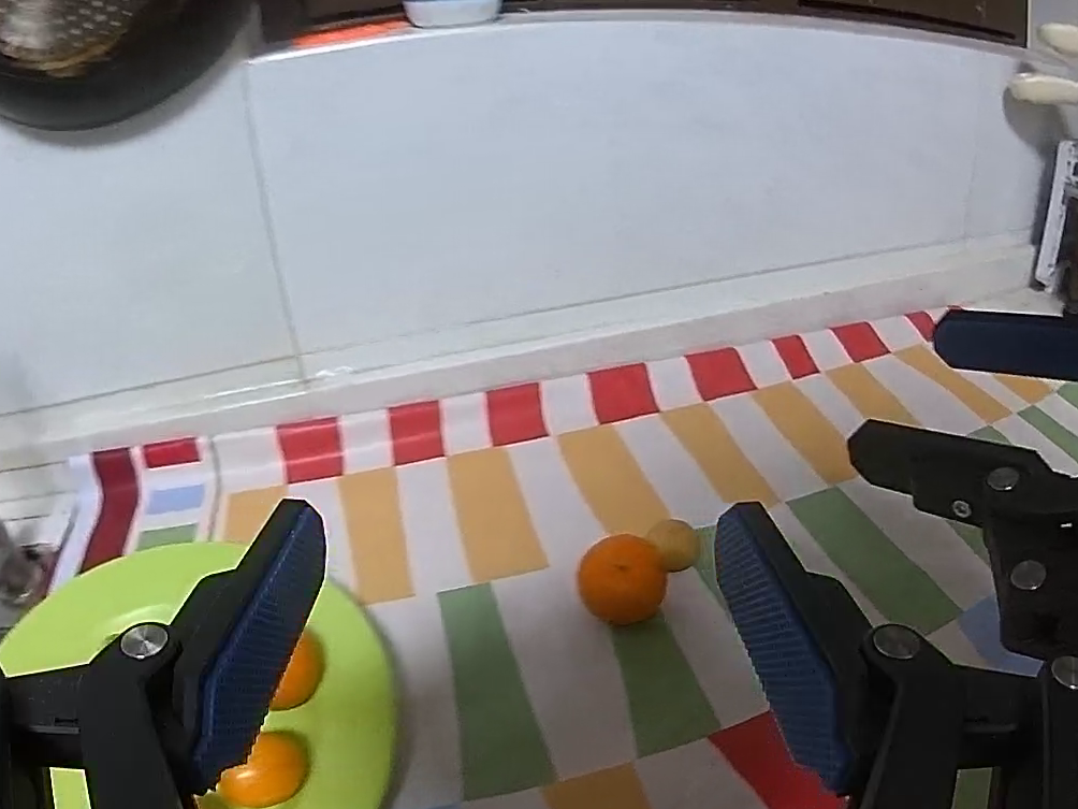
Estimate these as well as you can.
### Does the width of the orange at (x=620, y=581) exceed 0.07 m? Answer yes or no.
no

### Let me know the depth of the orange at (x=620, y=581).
26.9 cm

